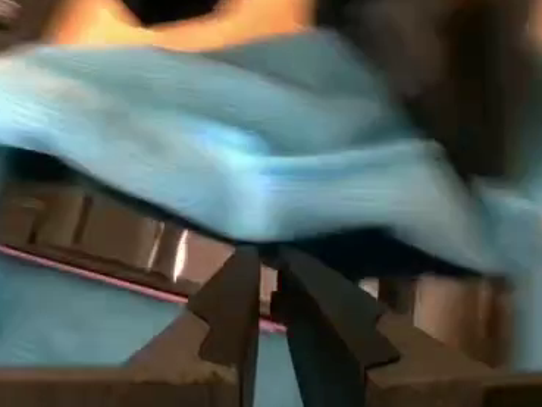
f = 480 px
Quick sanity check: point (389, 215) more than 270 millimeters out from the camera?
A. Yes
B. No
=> B
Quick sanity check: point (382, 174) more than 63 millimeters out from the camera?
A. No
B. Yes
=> B
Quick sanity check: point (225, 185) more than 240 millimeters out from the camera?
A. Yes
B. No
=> B
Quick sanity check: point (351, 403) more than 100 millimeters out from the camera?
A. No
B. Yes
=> A
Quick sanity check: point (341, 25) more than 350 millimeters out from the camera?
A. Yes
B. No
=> B
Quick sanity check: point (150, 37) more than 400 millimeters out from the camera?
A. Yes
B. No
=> B
